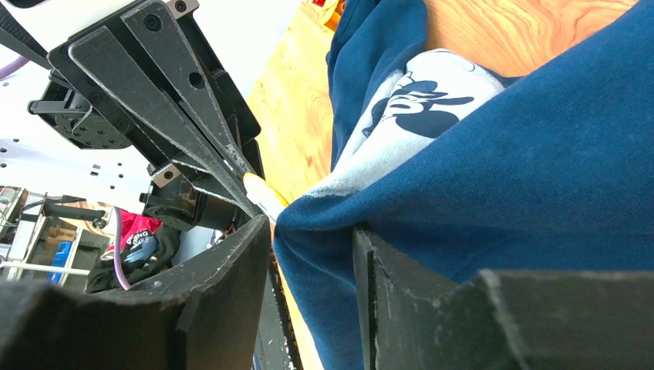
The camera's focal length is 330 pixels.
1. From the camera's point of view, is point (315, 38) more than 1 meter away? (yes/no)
no
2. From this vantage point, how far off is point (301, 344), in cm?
34.5 centimeters
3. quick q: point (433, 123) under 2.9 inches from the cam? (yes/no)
no
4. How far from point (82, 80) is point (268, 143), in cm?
39.3 centimeters
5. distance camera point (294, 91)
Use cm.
53.8 centimeters
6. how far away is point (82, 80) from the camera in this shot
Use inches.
6.5 inches
